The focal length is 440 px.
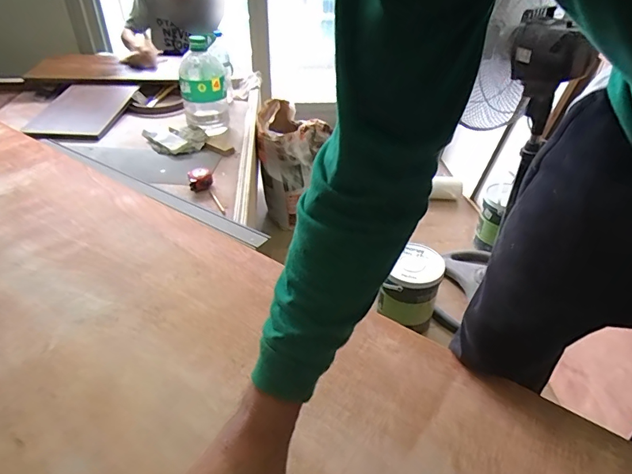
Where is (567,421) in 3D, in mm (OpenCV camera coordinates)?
(353, 259, 605)

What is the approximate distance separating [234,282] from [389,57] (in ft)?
2.014

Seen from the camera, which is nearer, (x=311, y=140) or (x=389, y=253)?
(x=389, y=253)

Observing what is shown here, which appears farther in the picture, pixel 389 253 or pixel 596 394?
pixel 596 394

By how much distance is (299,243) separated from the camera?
352mm

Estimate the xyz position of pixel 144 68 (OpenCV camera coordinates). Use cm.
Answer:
(-74.9, -73.4, 191.4)

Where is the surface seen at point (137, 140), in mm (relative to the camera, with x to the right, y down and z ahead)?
(-611, -329, 1497)

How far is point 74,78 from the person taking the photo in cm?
184.5

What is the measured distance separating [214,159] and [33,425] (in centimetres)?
93.5

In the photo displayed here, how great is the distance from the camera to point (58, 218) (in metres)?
1.023

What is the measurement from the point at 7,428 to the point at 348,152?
0.616 meters

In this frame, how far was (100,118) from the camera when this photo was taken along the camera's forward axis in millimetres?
1563

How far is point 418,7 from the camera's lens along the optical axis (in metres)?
0.267

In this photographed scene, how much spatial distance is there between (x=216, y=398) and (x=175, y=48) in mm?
2237

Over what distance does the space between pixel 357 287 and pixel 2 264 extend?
849 millimetres

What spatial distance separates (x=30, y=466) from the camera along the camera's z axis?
55.3 centimetres

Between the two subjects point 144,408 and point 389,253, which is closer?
point 389,253

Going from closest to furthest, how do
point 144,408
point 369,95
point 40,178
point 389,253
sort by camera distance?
1. point 369,95
2. point 389,253
3. point 144,408
4. point 40,178

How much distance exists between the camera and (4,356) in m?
0.699

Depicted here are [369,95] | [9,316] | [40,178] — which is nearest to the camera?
[369,95]

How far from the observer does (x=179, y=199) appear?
1.162 metres

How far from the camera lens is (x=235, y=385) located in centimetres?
63.9

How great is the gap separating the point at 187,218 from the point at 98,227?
0.202 metres
